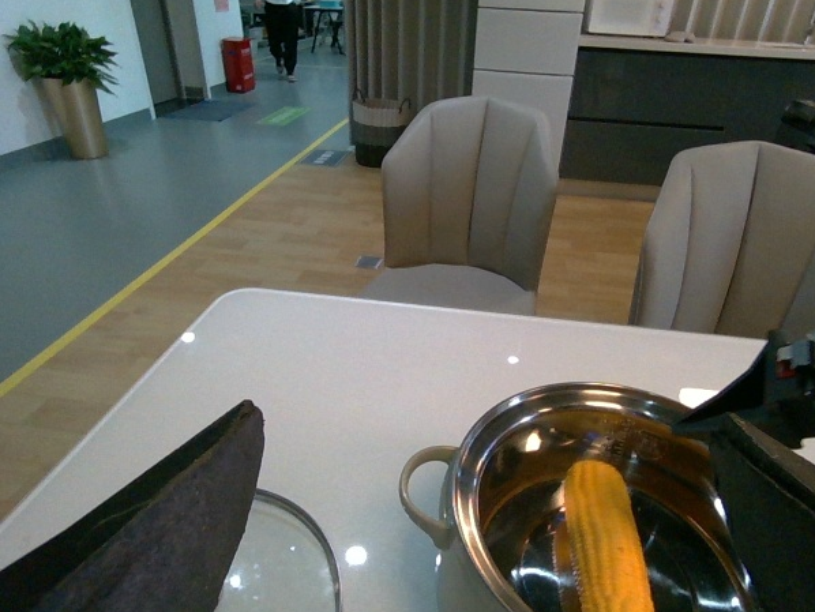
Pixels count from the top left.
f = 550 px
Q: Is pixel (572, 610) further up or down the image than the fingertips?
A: down
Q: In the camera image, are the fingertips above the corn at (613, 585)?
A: yes
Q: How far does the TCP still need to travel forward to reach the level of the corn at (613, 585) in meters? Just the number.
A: 0.119
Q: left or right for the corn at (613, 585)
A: right
